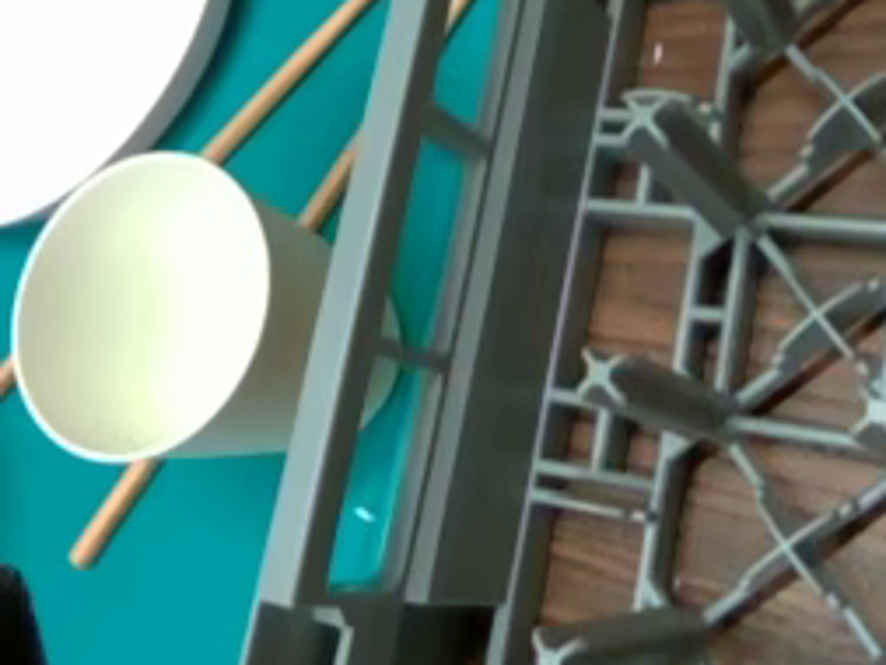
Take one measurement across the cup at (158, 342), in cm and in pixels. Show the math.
Real size ≈ 7.4 cm
Endpoints: (132, 459), (200, 159)
Apparent size = sqrt((200 - 132)^2 + (459 - 159)^2) = 308 px
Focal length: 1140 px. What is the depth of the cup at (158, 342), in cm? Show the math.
Depth = focal length * real size / apparent size = 1140 * 7.4 / 308 = 27.4 cm
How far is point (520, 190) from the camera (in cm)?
28.1
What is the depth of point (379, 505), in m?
0.321
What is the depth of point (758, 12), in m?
0.285
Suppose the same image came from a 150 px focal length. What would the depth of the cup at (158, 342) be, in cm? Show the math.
Depth = focal length * real size / apparent size = 150 * 7.4 / 308 = 3.6 cm
